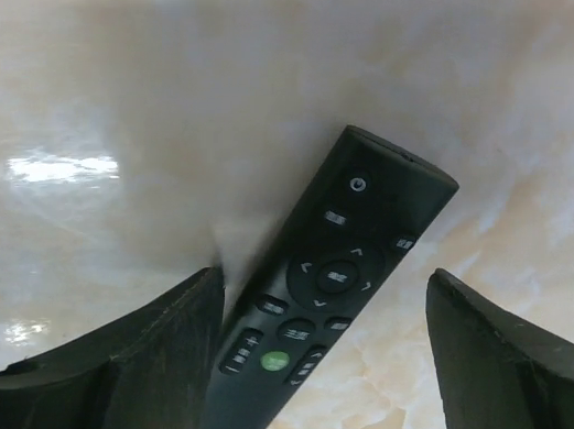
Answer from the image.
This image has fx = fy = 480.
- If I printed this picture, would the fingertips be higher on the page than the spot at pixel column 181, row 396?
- yes
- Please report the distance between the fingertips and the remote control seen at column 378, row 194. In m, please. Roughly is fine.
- 0.04 m
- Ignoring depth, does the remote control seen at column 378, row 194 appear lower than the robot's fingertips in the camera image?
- no
